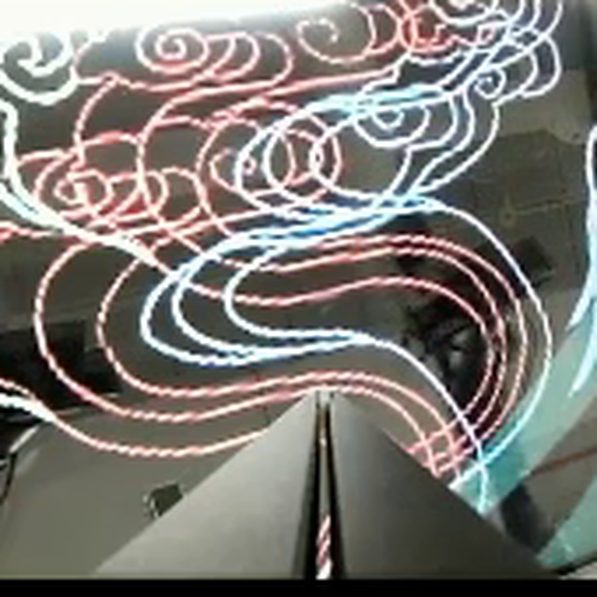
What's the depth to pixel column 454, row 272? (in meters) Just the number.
0.412
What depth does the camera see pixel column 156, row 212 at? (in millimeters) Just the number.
361
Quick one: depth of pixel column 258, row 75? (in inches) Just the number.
14.9
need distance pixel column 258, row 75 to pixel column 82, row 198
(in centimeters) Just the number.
9.7
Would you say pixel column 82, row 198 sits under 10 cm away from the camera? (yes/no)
No.
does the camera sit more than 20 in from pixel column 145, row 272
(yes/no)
No.
